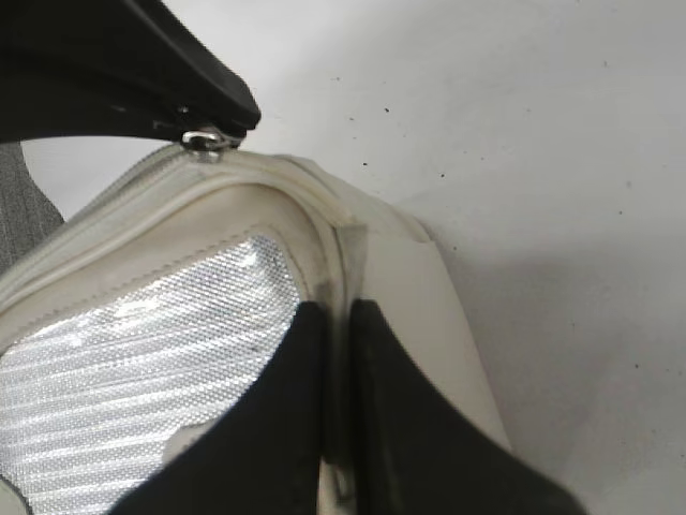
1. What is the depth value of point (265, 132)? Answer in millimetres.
274 mm
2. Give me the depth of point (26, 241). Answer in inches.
13 in
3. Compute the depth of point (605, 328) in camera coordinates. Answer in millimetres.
214 mm
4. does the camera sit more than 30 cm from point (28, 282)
nope
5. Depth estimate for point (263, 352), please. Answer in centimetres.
13 cm
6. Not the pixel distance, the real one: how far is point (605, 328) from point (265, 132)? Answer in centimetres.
18 cm
